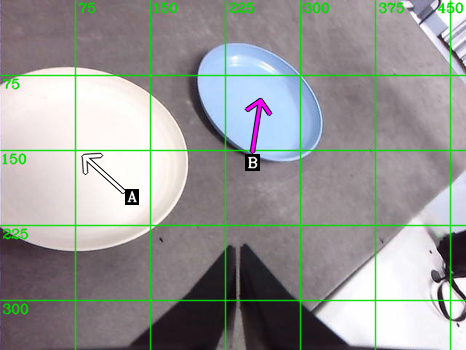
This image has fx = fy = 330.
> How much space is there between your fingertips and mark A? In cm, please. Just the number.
27.9
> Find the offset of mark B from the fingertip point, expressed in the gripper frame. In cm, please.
right: 3.2 / up: 0.2 / forward: 39.8
